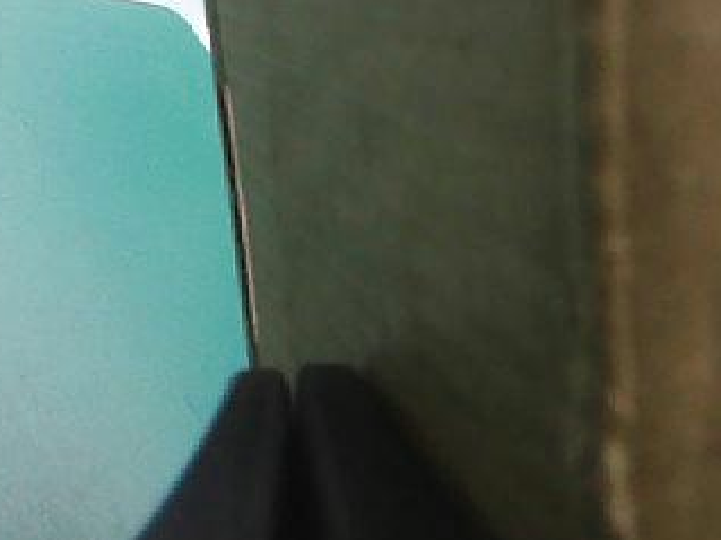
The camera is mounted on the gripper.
**Between the spot at pixel 132,482 and the spot at pixel 59,184, which is at greater depth?**
spot at pixel 59,184

**i need the depth for the spot at pixel 10,154
Give it in mm.**
674

**depth of the spot at pixel 25,254
Give it in mm.**
631

**Is the spot at pixel 25,181 less than 1500mm from the camera?**
yes

**How much distance separates the camera from the spot at pixel 10,315, in mm?**
591

**From where this photo was taken, how far away is the spot at pixel 73,73, in mm?**
791

